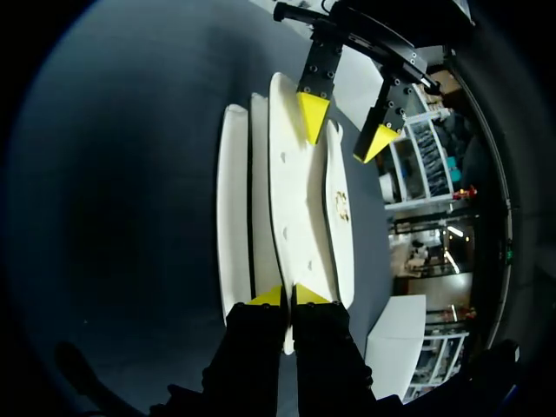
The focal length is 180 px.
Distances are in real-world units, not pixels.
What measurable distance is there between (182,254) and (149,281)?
31 millimetres

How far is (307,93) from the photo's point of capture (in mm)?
110

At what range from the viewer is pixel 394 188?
224.4 centimetres

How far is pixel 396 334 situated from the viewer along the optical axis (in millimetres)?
325

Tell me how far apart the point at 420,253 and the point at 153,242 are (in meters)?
3.686

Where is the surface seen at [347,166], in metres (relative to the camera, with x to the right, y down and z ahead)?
(0.125, -0.104, 0.360)

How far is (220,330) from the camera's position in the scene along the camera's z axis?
116mm

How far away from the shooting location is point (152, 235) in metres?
0.094

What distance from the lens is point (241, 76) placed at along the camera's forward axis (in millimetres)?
169

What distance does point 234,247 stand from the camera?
13.7 centimetres

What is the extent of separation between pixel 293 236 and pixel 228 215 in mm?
54

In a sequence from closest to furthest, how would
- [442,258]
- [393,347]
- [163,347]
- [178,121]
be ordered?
[163,347]
[178,121]
[393,347]
[442,258]

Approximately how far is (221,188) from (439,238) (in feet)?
11.801

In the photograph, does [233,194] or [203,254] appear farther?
[233,194]

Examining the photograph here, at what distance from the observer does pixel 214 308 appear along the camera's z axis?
0.118 metres

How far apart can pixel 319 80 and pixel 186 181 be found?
11.9 cm

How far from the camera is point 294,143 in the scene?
128 mm

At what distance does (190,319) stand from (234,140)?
149mm

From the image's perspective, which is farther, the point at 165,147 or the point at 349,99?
the point at 349,99

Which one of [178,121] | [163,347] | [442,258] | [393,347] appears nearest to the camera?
[163,347]

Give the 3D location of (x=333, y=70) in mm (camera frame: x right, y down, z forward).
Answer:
(32, -103, 97)

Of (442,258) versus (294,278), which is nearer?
(294,278)

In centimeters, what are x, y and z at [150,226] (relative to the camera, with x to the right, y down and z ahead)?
(-8.7, 0.6, 9.4)
